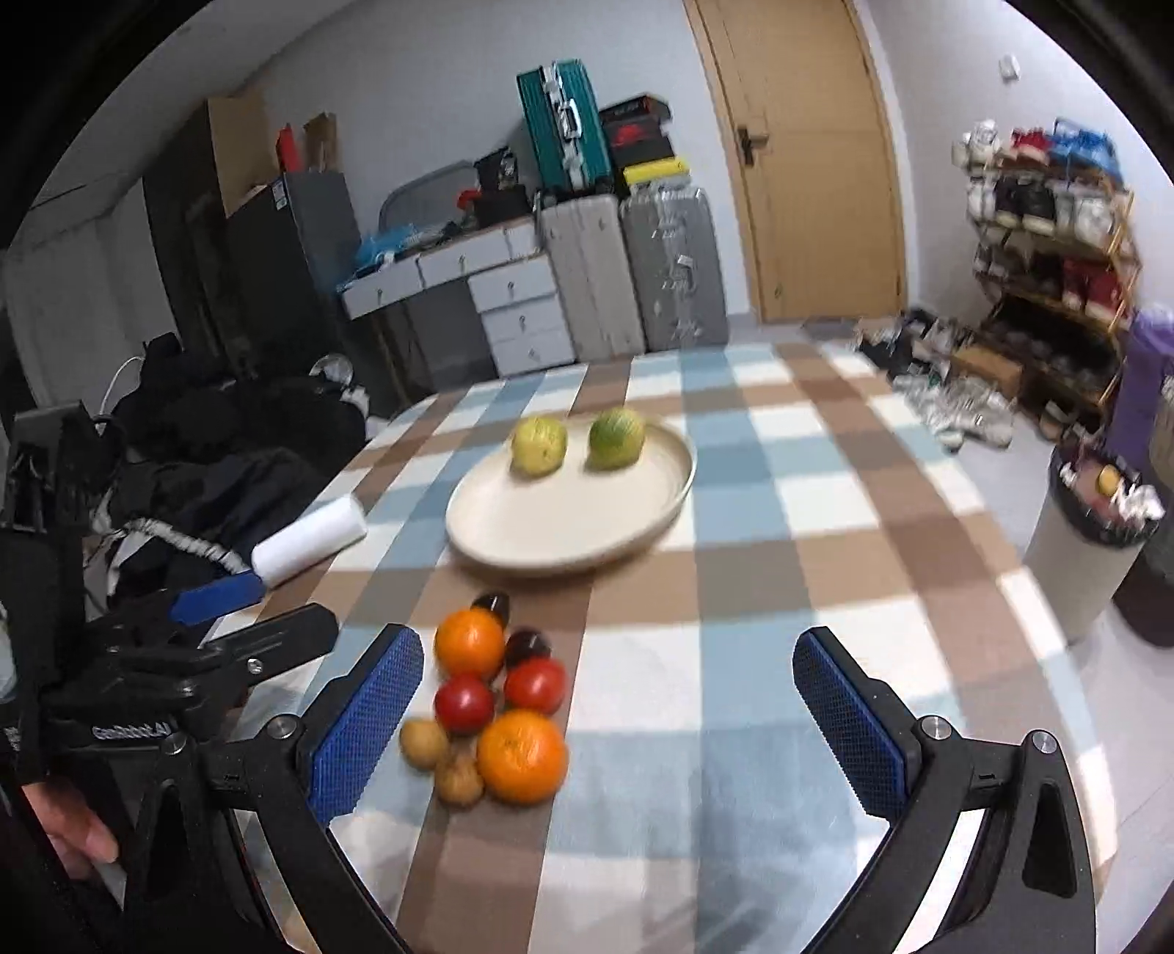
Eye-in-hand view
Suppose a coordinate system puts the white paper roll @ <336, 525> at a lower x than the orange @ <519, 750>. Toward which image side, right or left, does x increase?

right

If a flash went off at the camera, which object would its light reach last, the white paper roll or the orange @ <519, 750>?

the white paper roll

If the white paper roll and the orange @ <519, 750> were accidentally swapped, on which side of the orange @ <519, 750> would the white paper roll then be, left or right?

right

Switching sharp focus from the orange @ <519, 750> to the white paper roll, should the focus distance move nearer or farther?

farther

